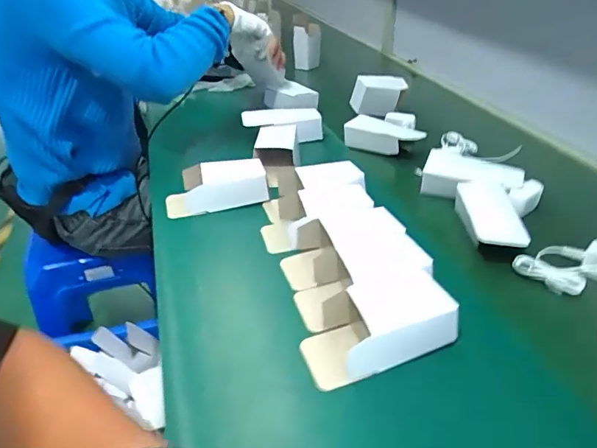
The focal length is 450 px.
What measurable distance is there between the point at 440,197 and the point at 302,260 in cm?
26.4

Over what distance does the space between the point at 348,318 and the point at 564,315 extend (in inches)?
10.75

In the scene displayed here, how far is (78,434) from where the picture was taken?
0.977ft

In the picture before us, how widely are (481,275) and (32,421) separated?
51.9 cm

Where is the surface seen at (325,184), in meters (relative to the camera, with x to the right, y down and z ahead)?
(0.039, -0.057, 0.654)

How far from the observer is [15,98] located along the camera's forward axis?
2.804 feet

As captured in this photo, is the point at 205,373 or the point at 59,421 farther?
the point at 205,373

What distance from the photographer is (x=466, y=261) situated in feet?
2.08

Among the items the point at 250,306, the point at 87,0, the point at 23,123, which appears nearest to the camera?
the point at 250,306

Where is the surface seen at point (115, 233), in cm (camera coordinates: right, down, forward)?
(-38.1, 2.0, 98.6)

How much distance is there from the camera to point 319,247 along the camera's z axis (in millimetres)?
560

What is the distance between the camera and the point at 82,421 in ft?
0.99

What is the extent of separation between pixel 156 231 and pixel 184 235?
0.04 meters

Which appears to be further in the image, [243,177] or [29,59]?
[29,59]

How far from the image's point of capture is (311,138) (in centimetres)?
89.0

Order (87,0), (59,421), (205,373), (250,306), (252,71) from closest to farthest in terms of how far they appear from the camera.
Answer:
(59,421) → (205,373) → (250,306) → (87,0) → (252,71)

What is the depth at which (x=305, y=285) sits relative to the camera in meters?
0.52

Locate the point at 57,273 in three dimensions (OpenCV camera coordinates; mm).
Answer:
(-534, 111, 1060)

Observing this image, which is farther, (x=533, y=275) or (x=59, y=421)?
(x=533, y=275)

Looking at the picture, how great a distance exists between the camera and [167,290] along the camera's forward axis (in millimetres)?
526

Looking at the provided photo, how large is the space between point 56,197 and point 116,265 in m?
0.19

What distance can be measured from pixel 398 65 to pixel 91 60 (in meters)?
1.03

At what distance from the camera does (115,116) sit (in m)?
0.89
